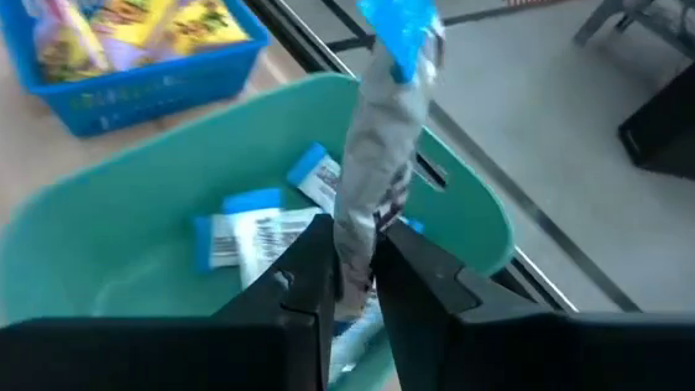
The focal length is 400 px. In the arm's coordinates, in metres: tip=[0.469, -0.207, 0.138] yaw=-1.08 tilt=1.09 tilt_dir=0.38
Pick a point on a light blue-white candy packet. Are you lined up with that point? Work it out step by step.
Light blue-white candy packet: at (382, 144)
Going straight down, the gripper lands at: (363, 236)
Error right in the picture ≈ -0.008 m, ignoring height (the point only appears right of the landing spot because of the viewpoint)
Error up in the picture ≈ -0.006 m, ignoring height (the point only appears above the landing spot because of the viewpoint)
Picture right, in the arm's axes = (cos(yaw), sin(yaw)) = (cos(-1.08), sin(-1.08)) = (0.471, -0.882)
Picture up, in the arm's axes = (-sin(yaw), cos(yaw)) = (0.882, 0.471)
Move = error right * picture right + error up * picture up = -0.008 * (0.471, -0.882) + (-0.006) * (0.882, 0.471) = (-0.009, 0.004) m
Target = tip + move = (0.469, -0.207) + (-0.009, 0.004) = (0.460, -0.203) m
Distance to move = sqrt((-0.009)^2 + 0.004^2) = 0.010 m
Lined up (within 0.02 m)? 0.010 < 0.02, so yes
